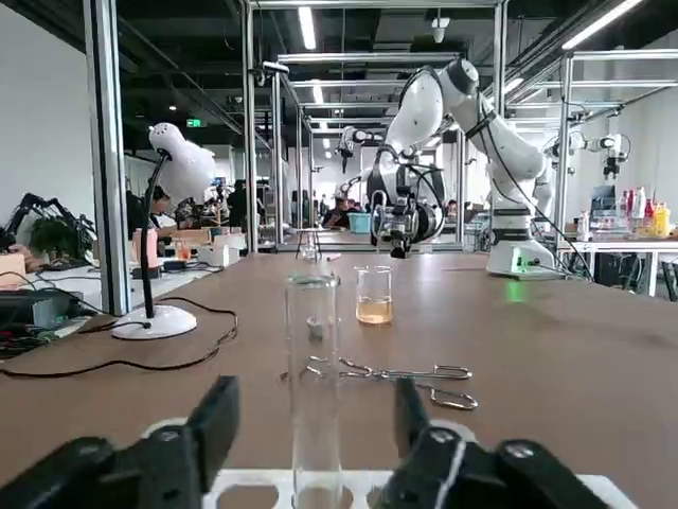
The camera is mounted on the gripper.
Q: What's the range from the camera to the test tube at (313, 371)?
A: The depth is 153 millimeters.
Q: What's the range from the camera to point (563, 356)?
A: The depth is 569 millimeters.
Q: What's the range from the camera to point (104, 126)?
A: The depth is 761 millimeters.
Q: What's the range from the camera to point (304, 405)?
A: The depth is 155 millimeters.
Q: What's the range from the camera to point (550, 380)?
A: The depth is 492 millimeters.
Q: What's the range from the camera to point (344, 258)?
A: The depth is 1799 millimeters.
